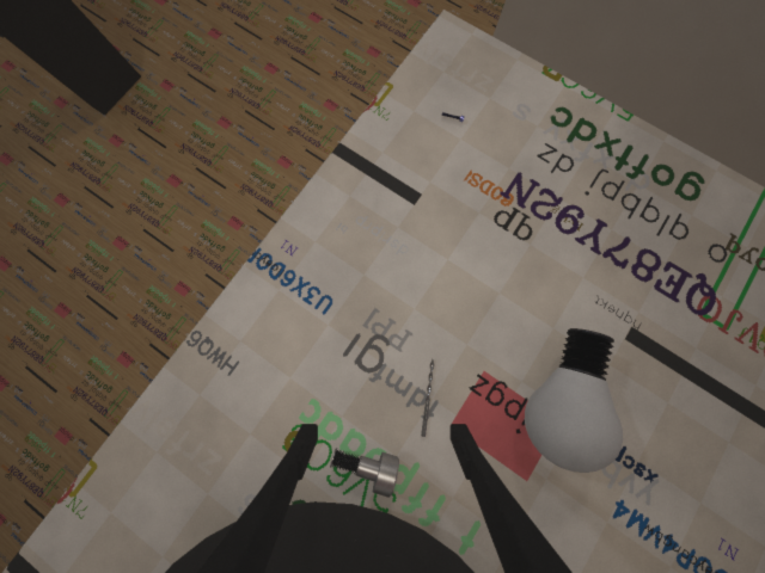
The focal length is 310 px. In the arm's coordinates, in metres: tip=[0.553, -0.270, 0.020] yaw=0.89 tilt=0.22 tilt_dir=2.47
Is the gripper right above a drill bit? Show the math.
Drill bit: pixel (427, 401)
Where the gripper would land: (383, 407)
Offset right in the image ≈ 0.029 m
Offset up in the image ≈ 0.004 m
Image right, in the arm's axes = (cos(yaw), sin(yaw)) = (cos(0.89), sin(0.89)) = (0.629, 0.777)
Image up, in the arm's axes = (-sin(yaw), cos(yaw)) = (-0.777, 0.629)
Move = offset right · image right + offset up · image up = 0.029 · (0.629, 0.777) + 0.004 · (-0.777, 0.629) = (0.015, 0.025) m
Goal = tip + move = (0.553, -0.270) + (0.015, 0.025) = (0.568, -0.245) m
Distance to move = √(0.015² + 0.025²) = 0.029 m
Lined up (within 0.02 m)? 0.029 ≥ 0.02, so no
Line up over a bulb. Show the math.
Bulb: pixel (576, 407)
Where the gripper would land: (383, 407)
Offset right in the image ≈ 0.106 m
Offset up in the image ≈ 0.010 m
Image right, in the arm's axes = (cos(yaw), sin(yaw)) = (cos(0.89), sin(0.89)) = (0.629, 0.777)
Image up, in the arm's axes = (-sin(yaw), cos(yaw)) = (-0.777, 0.629)
Move = offset right · image right + offset up · image up = 0.106 · (0.629, 0.777) + 0.010 · (-0.777, 0.629) = (0.059, 0.089) m
Goal = tip + move = (0.553, -0.270) + (0.059, 0.089) = (0.612, -0.181) m
Distance to move = √(0.059² + 0.089²) = 0.107 m
Lined up before moving (within 0.02 m)? 0.107 ≥ 0.02, so no
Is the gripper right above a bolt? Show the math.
Bolt: pixel (371, 469)
Where the gripper would land: (383, 407)
Offset right in the image ≈ -0.008 m
Offset up in the image ≈ -0.033 m
Image right, in the arm's axes = (cos(yaw), sin(yaw)) = (cos(0.89), sin(0.89)) = (0.629, 0.777)
Image up, in the arm's axes = (-sin(yaw), cos(yaw)) = (-0.777, 0.629)
Move = offset right · image right + offset up · image up = -0.008 · (0.629, 0.777) + (-0.033) · (-0.777, 0.629) = (0.021, -0.027) m
Goal = tip + move = (0.553, -0.270) + (0.021, -0.027) = (0.574, -0.297) m
Distance to move = √(0.021² + (-0.027)²) = 0.034 m
Lined up (within 0.02 m)? 0.034 ≥ 0.02, so no
